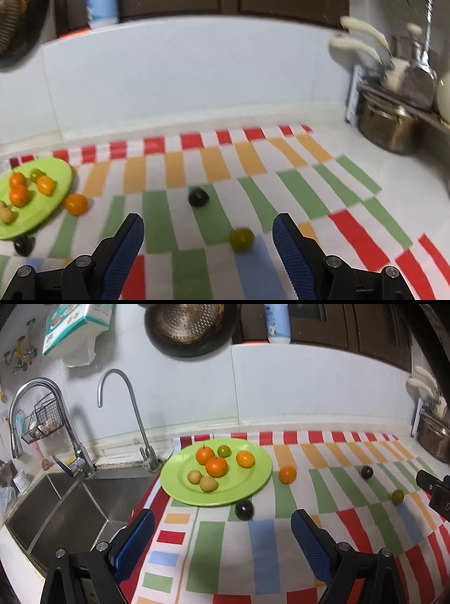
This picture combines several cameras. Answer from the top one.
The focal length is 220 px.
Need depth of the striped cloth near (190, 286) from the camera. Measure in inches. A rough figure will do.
8 inches
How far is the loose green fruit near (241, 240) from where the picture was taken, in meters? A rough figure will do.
0.22 meters
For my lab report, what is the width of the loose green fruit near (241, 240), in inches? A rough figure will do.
1 inch
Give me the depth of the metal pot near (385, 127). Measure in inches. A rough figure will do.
15 inches
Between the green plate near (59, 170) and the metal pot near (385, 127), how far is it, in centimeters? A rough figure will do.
68 centimeters
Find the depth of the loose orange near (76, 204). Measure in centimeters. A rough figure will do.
27 centimeters
